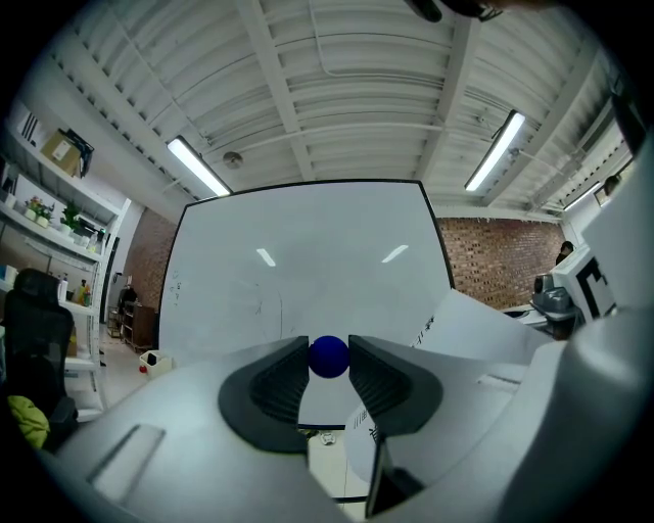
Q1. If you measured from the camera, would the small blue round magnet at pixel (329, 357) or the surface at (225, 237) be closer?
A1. small blue round magnet at pixel (329, 357)

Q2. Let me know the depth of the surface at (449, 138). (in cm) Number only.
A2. 121.0

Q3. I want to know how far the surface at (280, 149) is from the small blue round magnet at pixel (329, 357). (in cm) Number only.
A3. 202.5

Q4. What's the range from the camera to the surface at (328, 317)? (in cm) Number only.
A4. 42.9

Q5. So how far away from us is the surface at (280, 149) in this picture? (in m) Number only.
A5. 1.507

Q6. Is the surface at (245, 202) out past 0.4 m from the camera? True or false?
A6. true

